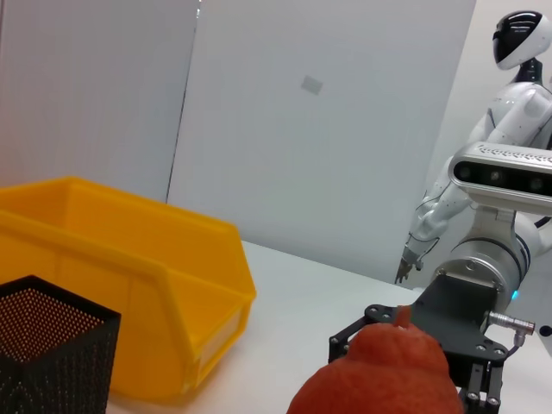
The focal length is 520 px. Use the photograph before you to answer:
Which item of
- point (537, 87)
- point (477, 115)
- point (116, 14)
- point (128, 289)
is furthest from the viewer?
point (477, 115)

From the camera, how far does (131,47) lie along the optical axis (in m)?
0.666

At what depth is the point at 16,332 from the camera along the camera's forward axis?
0.331 m

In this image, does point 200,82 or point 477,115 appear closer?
point 200,82

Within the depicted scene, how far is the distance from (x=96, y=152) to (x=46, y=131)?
0.105 metres

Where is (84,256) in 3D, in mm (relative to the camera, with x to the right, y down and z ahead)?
(-136, 35, 389)

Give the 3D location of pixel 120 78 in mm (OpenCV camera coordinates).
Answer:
(-187, -163, 661)

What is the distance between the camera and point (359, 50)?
798 millimetres

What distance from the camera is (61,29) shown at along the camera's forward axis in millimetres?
533

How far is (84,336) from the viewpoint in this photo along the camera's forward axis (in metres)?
0.280

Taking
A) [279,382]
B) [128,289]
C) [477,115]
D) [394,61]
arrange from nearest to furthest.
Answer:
[128,289] → [279,382] → [394,61] → [477,115]

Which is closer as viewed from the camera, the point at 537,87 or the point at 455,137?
the point at 537,87

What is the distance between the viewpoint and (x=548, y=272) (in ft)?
6.417

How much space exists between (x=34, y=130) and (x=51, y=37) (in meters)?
0.093

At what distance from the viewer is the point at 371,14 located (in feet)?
2.572

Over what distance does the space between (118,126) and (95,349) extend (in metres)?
0.448

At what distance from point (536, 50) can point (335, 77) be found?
55.40 inches

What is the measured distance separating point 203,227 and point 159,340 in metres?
0.142

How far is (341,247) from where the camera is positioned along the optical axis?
2.844 ft

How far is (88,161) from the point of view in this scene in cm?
64.2

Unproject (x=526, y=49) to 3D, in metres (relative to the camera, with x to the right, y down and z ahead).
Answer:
(0.913, -0.570, 1.890)

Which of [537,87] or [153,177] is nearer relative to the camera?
[153,177]

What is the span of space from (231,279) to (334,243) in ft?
1.291
